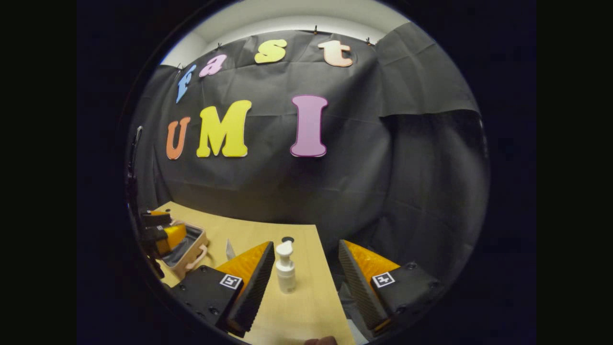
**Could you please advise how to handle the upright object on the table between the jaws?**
Grip it gently and keep it upright

**Of the two, the spot near (286,267) and the point at (209,134), which one is farther back?**
The point at (209,134)

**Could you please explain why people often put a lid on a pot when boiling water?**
A lid keeps the heat in, so the water boils faster and uses less energy.

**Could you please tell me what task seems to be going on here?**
Reaching for a small white object

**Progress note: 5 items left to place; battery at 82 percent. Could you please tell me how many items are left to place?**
There are 5 items left to place.

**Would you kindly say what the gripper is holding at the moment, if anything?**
Nothing; its jaws are open

